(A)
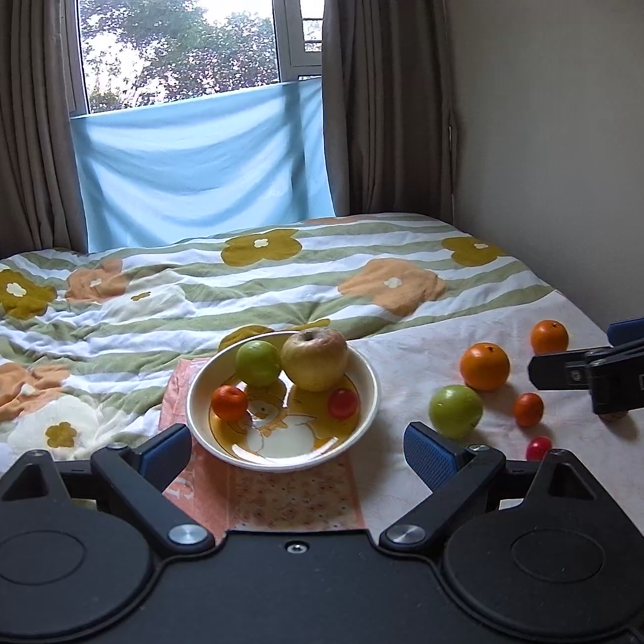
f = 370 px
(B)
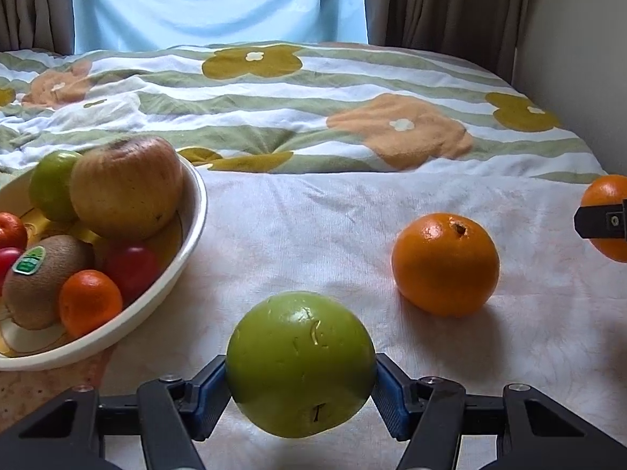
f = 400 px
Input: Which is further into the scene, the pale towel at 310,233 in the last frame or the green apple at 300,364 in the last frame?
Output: the pale towel
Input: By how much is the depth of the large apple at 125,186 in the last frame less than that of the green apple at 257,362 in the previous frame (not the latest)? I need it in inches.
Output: 7.4 inches
